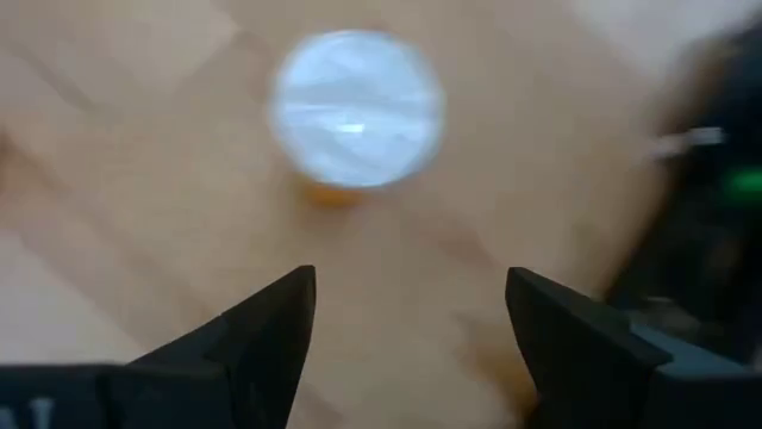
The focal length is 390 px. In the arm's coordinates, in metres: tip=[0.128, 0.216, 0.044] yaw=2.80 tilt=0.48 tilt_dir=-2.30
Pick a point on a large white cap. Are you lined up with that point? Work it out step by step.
Large white cap: at (358, 100)
Going straight down, the gripper lands at: (378, 267)
Gap right in the image ≈ -0.017 m
Gap up in the image ≈ 0.048 m
Image right, in the arm's axes = (cos(yaw), sin(yaw)) = (cos(2.80), sin(2.80)) = (-0.942, 0.335)
Image up, in the arm's axes = (-sin(yaw), cos(yaw)) = (-0.335, -0.942)
Move = gap right * image right + gap up * image up = -0.017 * (-0.942, 0.335) + 0.048 * (-0.335, -0.942) = (0.000, -0.051) m
Goal = tip + move = (0.128, 0.216) + (0.000, -0.051) = (0.128, 0.165) m
Length of the move = sqrt(0.000^2 + (-0.051)^2) = 0.051 m
Lined up (within 0.02 m)? 0.051 >= 0.02, so no
